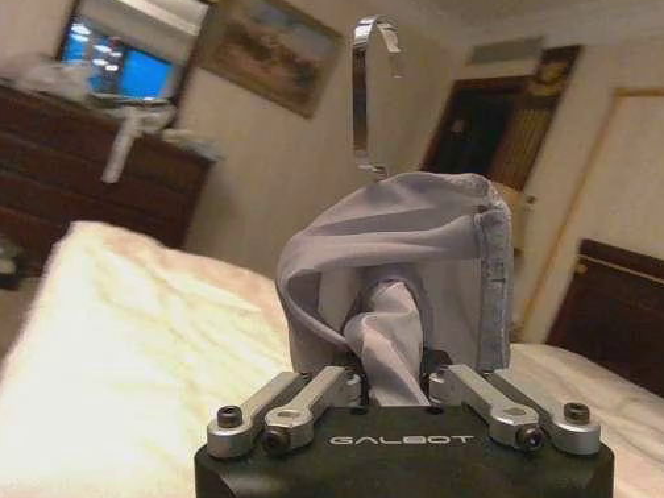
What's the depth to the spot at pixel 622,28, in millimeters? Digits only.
2689
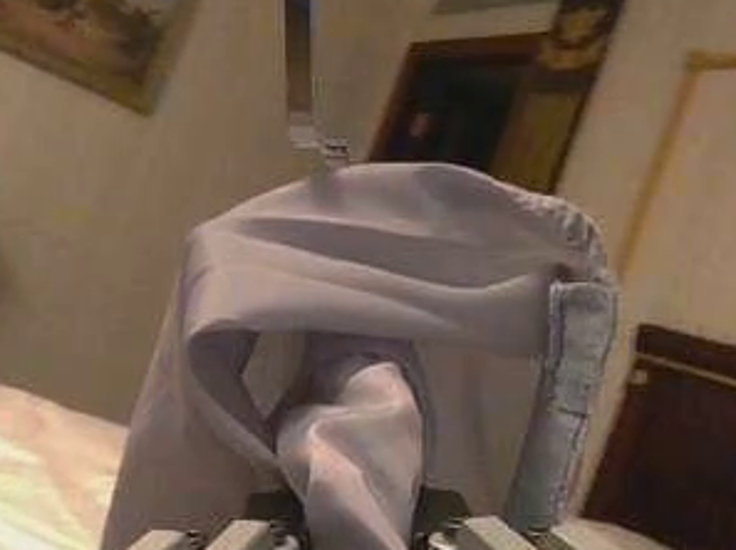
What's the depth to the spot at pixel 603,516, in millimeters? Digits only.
2600
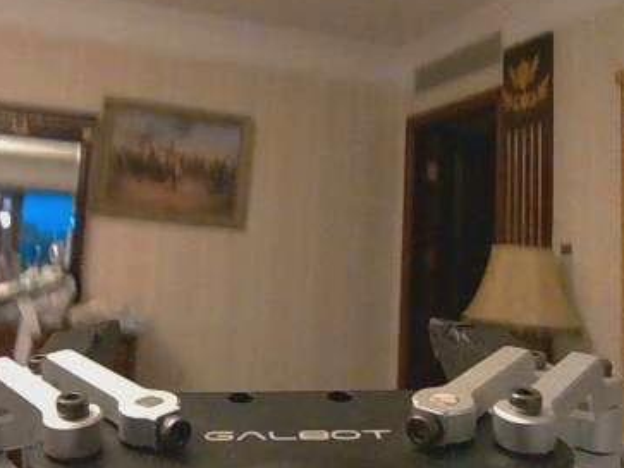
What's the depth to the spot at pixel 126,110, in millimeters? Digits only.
3405
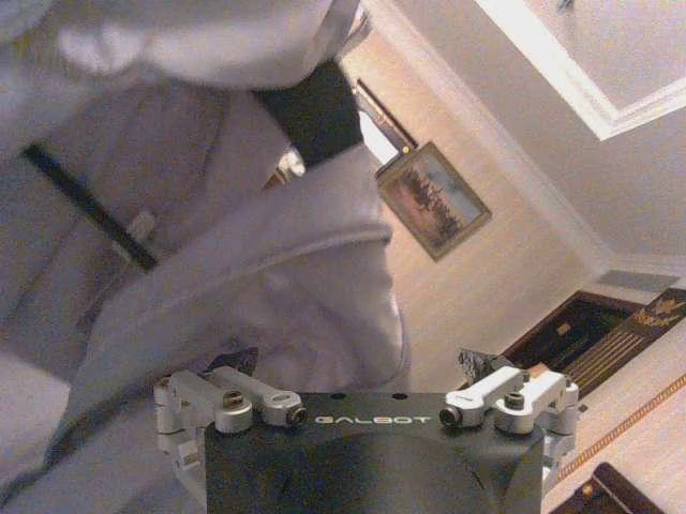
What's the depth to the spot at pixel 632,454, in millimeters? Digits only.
1828
